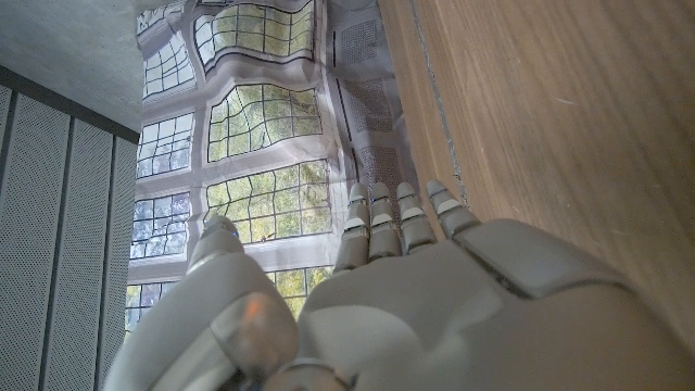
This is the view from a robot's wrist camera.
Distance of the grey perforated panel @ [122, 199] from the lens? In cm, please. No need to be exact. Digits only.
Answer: 139
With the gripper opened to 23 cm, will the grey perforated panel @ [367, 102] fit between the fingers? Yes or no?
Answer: Yes
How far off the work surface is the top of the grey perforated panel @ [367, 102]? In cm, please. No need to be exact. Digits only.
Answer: 13
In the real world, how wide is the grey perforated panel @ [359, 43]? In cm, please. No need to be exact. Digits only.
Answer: 10
